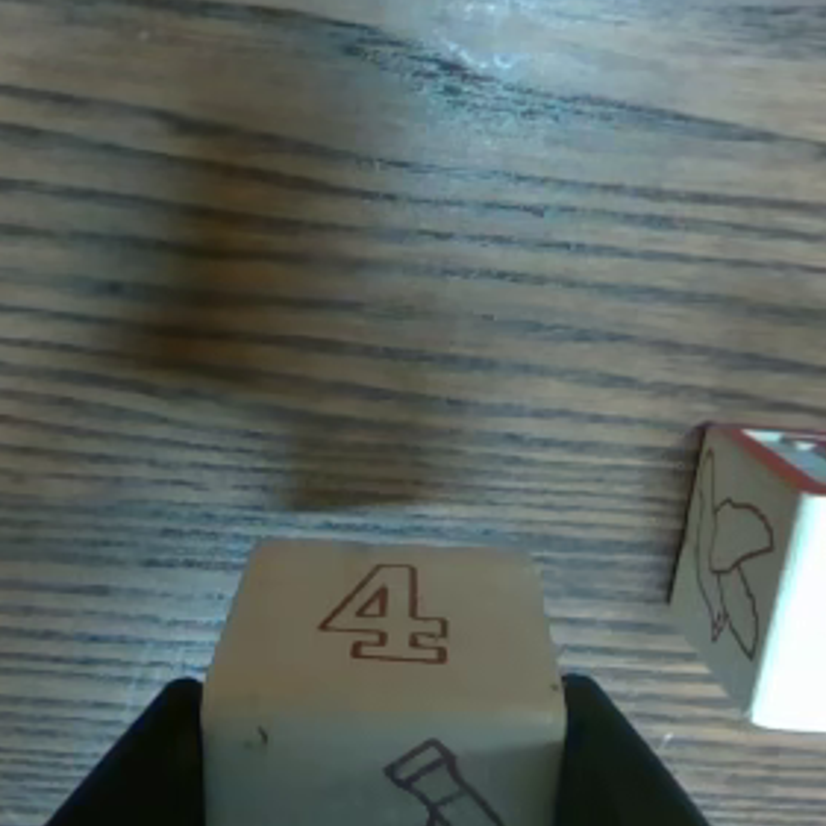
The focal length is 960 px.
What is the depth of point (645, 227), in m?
0.13
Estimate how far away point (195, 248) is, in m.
0.13
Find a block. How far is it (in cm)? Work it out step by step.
Position in the image: (386, 692)
Opposite edges: (204, 731), (562, 731)
Span in pixels = 562 − 204 = 358 px
Physical span ≈ 3.0 cm
Depth = focal length × physical span / span in pixels = 960 × 3.0 / 358 = 8.0 cm
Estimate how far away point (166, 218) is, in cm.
12.5
